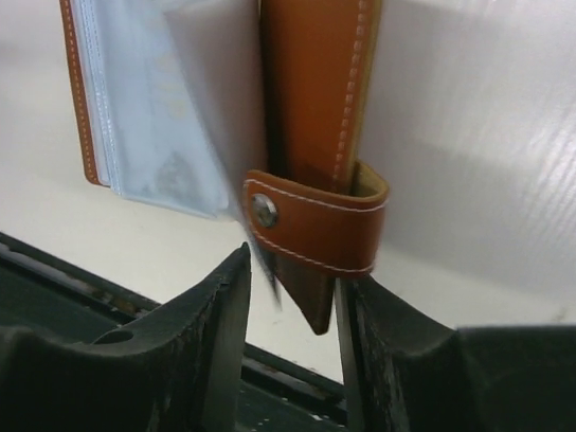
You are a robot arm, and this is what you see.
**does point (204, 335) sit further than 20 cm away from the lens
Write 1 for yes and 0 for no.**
0

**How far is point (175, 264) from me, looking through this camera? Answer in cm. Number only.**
22.4

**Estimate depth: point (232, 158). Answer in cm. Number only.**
11.2

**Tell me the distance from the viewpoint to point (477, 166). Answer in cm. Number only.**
14.2

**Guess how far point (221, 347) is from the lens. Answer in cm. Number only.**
10.1

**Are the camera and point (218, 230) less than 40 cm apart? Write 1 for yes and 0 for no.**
1

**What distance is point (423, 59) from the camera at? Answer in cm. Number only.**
13.3

